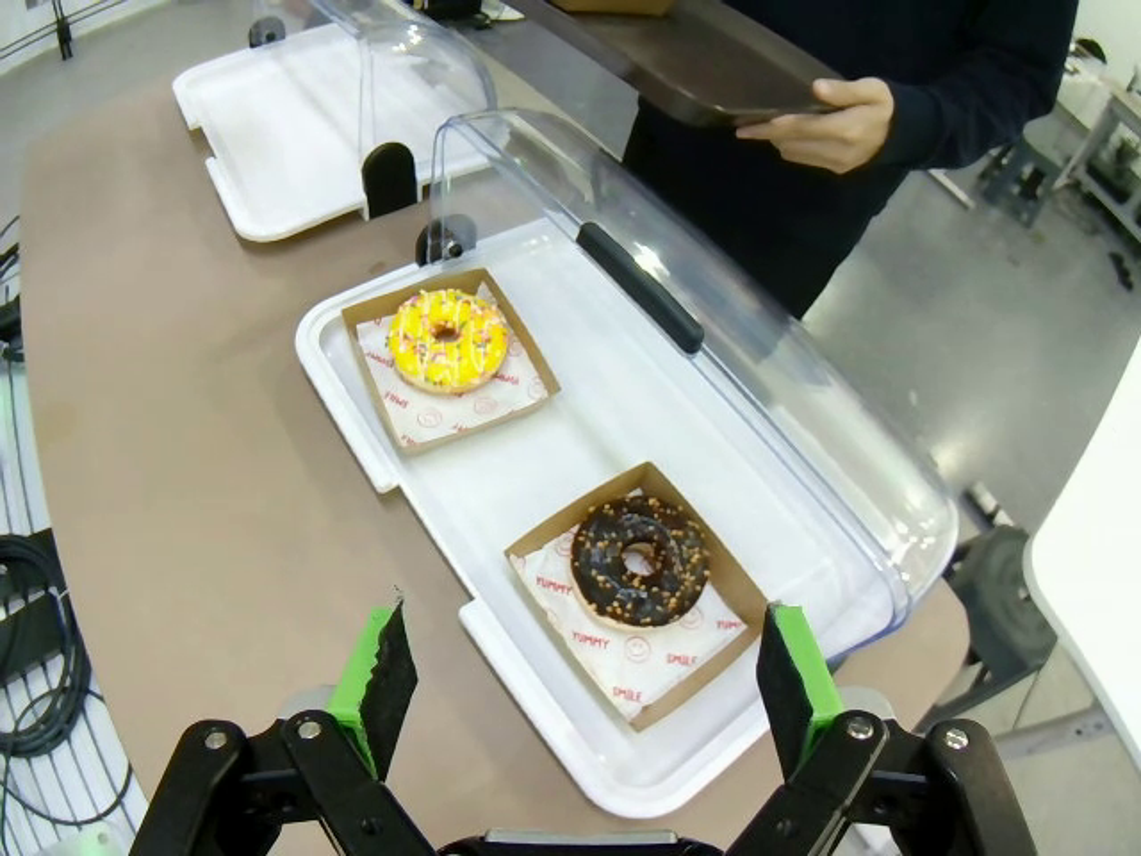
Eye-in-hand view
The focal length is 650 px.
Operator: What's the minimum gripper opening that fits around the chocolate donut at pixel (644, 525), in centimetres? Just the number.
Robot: 9.1
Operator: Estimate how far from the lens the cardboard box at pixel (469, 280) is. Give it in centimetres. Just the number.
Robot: 53.3
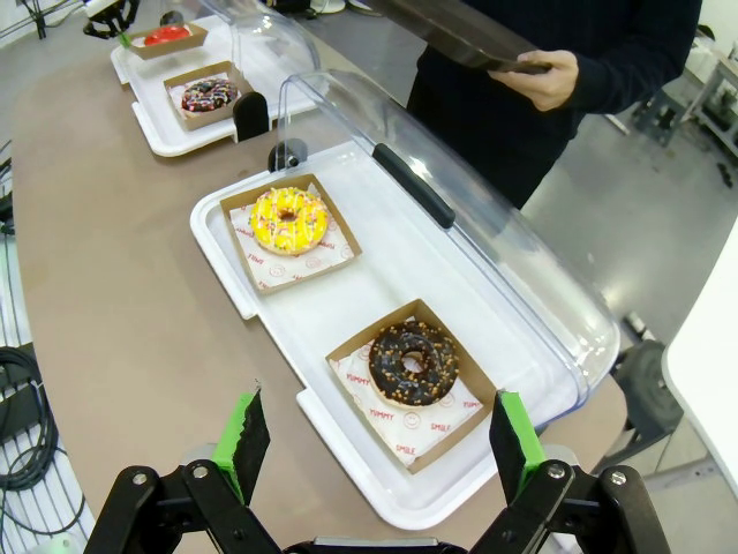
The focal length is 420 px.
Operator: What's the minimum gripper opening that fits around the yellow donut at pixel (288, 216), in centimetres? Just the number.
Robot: 9.4
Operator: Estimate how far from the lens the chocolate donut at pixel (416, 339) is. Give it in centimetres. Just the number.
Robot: 42.5
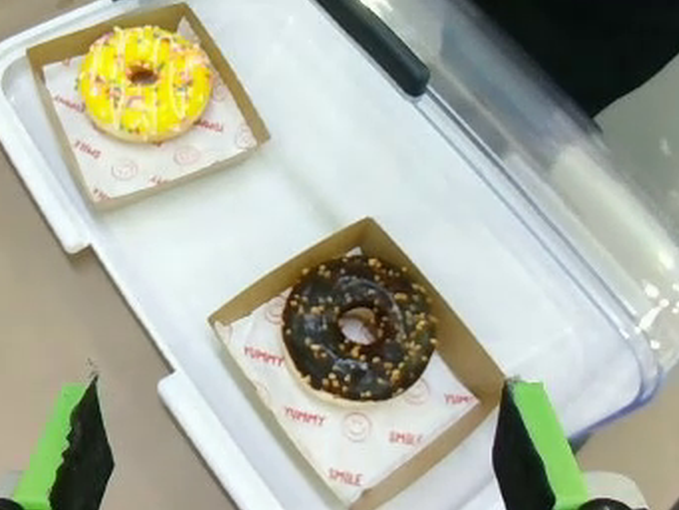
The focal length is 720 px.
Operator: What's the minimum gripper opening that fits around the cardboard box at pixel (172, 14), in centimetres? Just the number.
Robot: 13.5
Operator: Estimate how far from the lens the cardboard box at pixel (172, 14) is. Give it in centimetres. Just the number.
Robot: 53.4
